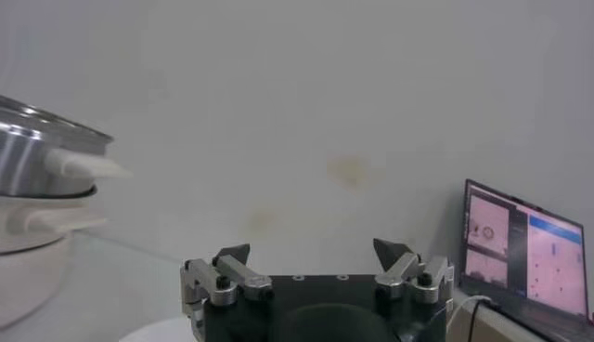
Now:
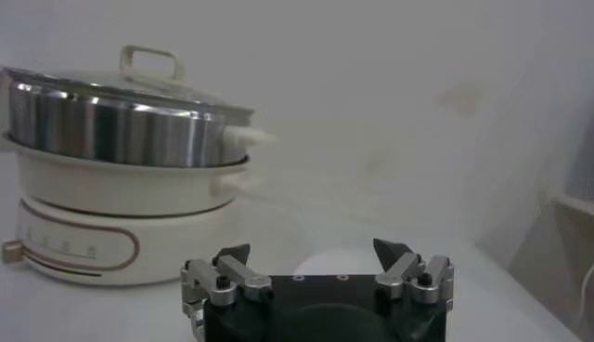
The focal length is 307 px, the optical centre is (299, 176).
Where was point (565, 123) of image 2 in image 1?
[427, 205]
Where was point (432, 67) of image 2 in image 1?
[324, 136]
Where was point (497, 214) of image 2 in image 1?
hidden
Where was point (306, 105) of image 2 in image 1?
[196, 148]
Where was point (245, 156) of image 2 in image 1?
[90, 189]
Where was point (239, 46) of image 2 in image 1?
[134, 73]
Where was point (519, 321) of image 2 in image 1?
out of view
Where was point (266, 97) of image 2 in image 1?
[154, 131]
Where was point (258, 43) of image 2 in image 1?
[155, 75]
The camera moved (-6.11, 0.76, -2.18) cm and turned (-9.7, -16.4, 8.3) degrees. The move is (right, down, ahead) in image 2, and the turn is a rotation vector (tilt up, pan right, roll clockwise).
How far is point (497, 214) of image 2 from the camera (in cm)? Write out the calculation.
Match in image 1: hidden, so can't triangulate
Depth: about 70.0 cm
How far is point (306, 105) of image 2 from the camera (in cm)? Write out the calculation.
Match in image 1: (196, 148)
Lens distortion: small
Corrected for the turn = (196, 148) rotated by (9.7, 16.4, -8.3) degrees = (279, 106)
Disparity in x = 279 - 306 = -27 px
Pixels from centre = 279 - 299 = -20 px
Depth = (focal length * move right - pixels from centre * move ahead) / disparity = (307 * (-6.11) - (-20) * (-2.18)) / (-27) = (-1875.77 - 43.6) / (-27) = -1919.37 / (-27) = 71.1 cm
